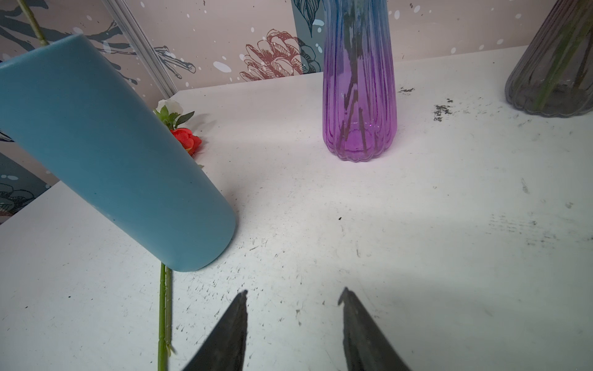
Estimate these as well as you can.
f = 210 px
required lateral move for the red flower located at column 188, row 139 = Left.
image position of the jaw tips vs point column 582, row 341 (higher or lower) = Higher.
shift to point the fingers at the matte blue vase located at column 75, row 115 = Left by 0.140 meters, up by 0.063 meters.
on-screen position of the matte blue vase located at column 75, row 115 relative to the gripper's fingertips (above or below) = Above.
